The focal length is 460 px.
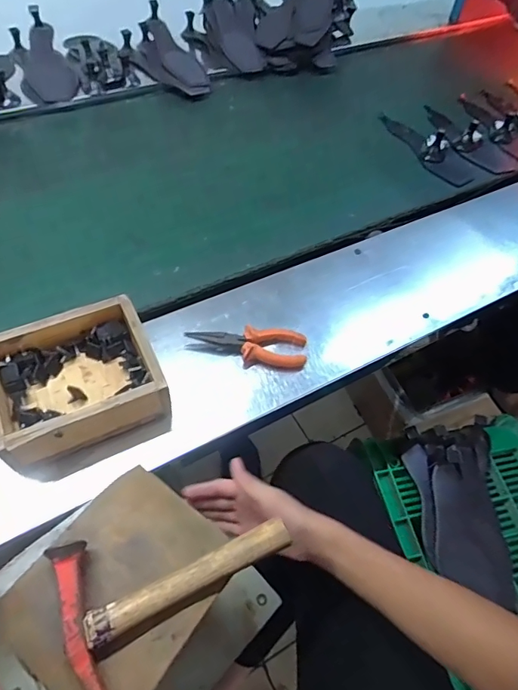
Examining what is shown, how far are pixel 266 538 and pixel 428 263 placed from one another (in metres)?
0.512

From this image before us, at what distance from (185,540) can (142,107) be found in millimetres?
880

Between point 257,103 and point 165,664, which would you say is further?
point 257,103

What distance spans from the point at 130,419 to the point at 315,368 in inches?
9.43

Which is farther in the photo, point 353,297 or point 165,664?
point 353,297

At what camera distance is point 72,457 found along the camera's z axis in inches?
20.01

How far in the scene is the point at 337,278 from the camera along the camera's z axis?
2.316ft

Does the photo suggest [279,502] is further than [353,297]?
No

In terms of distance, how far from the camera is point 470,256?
30.52 inches

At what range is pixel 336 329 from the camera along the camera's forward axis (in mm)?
651

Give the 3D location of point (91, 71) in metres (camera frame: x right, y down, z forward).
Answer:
(-0.342, -0.559, 0.945)

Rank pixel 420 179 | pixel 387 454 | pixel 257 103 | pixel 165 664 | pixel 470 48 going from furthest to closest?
1. pixel 470 48
2. pixel 257 103
3. pixel 420 179
4. pixel 387 454
5. pixel 165 664

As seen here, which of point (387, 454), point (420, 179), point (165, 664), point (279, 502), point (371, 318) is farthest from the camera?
point (420, 179)

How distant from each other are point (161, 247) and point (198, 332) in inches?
7.72

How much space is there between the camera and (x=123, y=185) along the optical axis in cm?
79.7

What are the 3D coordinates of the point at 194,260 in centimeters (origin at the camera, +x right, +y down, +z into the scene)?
(-10.3, -13.4, 73.5)

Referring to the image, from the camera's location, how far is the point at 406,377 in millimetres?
1526

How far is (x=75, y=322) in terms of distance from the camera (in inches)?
22.37

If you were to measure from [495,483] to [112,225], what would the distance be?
2.529 feet

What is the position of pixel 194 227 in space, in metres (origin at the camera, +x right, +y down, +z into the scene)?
(-0.106, -0.193, 0.760)

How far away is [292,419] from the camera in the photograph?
58.72 inches

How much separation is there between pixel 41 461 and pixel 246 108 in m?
0.846

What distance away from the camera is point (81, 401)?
1.784 feet
